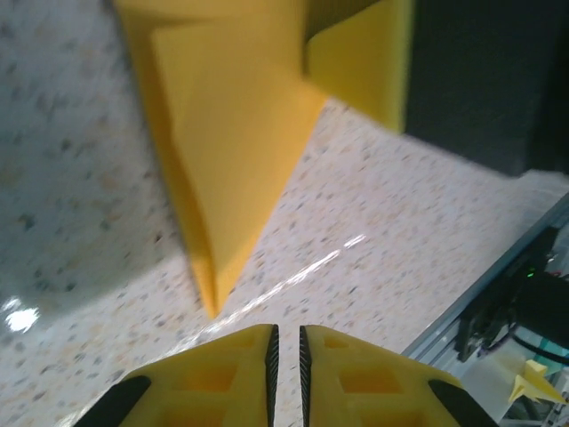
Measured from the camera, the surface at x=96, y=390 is 11 cm away.
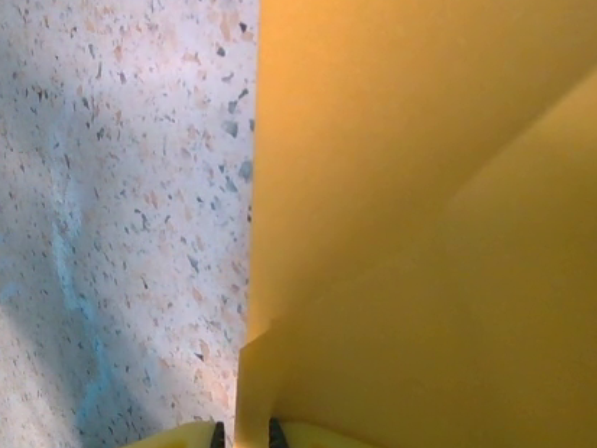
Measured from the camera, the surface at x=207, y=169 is 9 cm away.
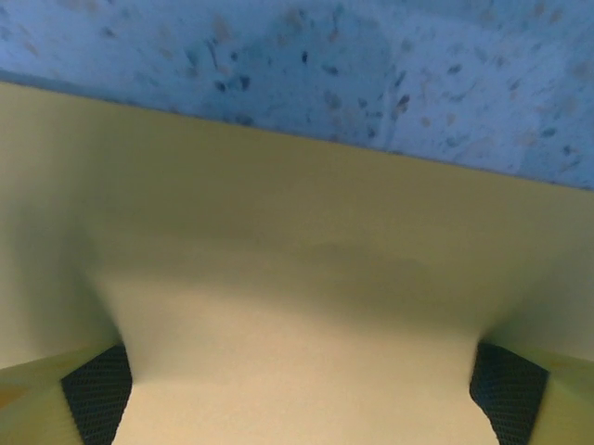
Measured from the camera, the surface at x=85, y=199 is 8 cm away.
